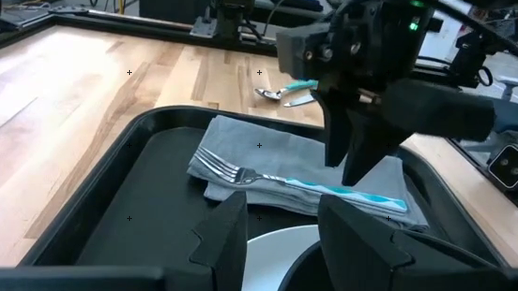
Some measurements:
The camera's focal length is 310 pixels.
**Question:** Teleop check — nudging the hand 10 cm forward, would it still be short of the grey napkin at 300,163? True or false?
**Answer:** true

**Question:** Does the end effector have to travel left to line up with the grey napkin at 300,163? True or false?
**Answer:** false

